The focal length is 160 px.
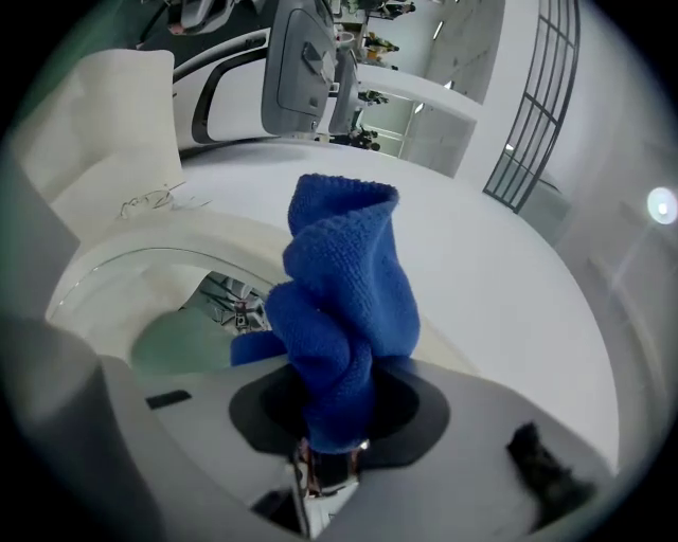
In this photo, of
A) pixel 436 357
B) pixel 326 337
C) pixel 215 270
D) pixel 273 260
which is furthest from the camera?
pixel 215 270

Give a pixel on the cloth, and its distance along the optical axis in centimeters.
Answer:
(339,307), 7.6 centimeters

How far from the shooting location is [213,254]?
0.523 ft

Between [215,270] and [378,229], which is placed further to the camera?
[215,270]

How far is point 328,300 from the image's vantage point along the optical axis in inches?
3.02

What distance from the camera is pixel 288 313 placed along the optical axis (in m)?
0.074

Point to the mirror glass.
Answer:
(175,344)

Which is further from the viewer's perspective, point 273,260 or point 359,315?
point 273,260

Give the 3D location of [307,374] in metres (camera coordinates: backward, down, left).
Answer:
(-0.072, 0.052, 0.017)

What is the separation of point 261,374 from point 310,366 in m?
0.026

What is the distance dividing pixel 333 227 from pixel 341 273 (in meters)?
0.022

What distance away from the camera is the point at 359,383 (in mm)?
71

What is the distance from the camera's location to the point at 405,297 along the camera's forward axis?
0.087 m

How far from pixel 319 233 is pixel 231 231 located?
13.9 centimetres

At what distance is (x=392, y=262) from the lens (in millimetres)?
88

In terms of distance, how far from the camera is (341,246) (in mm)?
71

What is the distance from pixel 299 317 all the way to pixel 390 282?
0.051 metres

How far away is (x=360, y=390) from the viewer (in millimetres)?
72

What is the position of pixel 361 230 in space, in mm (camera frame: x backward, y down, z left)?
(-74, -20, -10)
